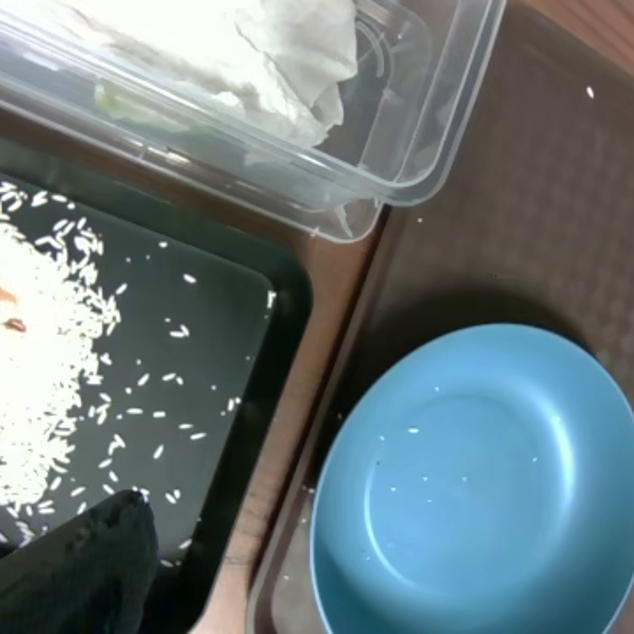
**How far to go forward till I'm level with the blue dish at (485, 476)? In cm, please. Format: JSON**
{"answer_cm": 19.3}

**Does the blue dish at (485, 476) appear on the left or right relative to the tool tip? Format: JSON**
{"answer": "right"}

